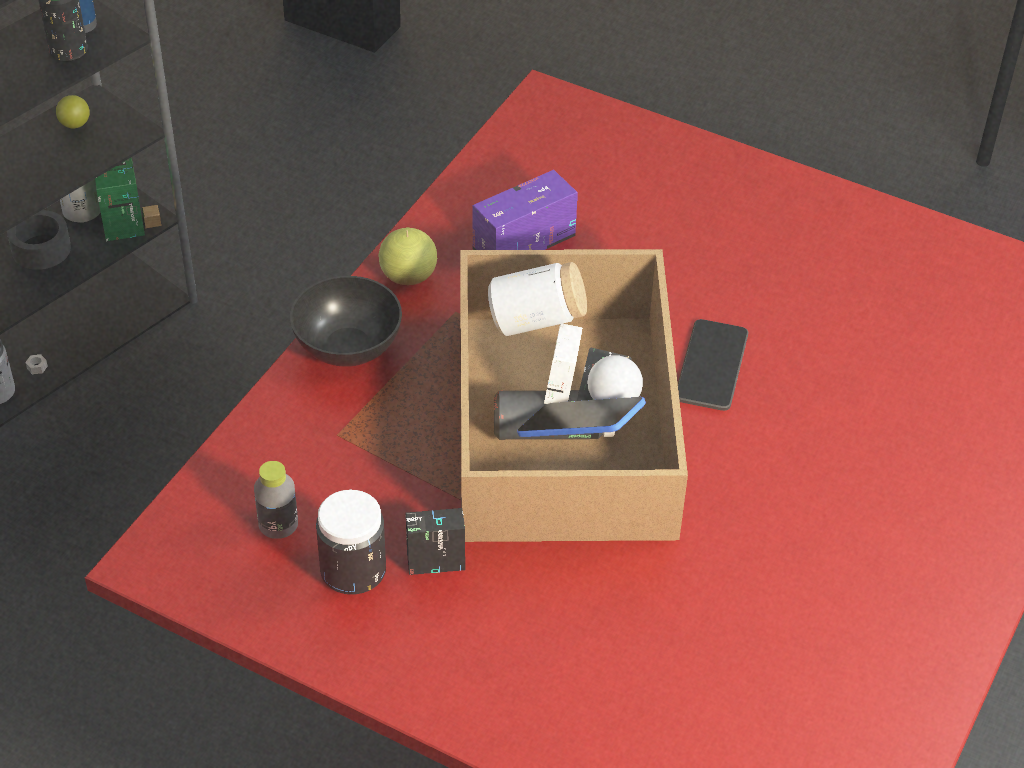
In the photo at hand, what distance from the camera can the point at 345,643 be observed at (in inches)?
84.86

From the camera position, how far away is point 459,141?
154.09 inches

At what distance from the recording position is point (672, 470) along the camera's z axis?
2.181 metres

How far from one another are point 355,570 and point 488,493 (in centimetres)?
17.7

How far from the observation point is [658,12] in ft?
13.877

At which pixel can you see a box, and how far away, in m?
[435, 541], 2.182 m

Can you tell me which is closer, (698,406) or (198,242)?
(698,406)

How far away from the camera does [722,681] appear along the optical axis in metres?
2.129

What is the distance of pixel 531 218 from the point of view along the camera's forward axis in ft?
8.350

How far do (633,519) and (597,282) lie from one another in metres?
0.373

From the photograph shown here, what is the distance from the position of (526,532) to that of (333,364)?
1.180ft

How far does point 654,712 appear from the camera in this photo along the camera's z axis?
209.9cm

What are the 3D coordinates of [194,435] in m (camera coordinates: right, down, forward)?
(-0.562, 0.091, 3.352)

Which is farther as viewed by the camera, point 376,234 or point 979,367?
point 376,234

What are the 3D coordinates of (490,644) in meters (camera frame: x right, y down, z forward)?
(-0.025, 0.297, 2.158)

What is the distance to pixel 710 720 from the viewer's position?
209.4cm

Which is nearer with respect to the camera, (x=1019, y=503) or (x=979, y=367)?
(x=1019, y=503)

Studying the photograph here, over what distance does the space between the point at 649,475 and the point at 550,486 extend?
0.377ft

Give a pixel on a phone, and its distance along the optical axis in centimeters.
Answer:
[581,417], 223.7 centimeters
